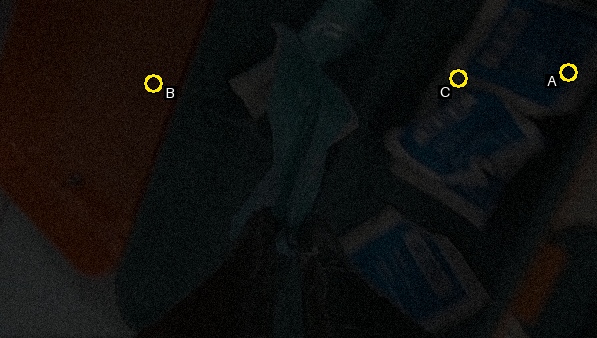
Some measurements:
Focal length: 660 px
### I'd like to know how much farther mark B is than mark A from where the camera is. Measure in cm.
About 12.1 cm.

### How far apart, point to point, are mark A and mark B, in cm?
About 20.7 cm.

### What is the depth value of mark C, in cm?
About 24.1 cm.

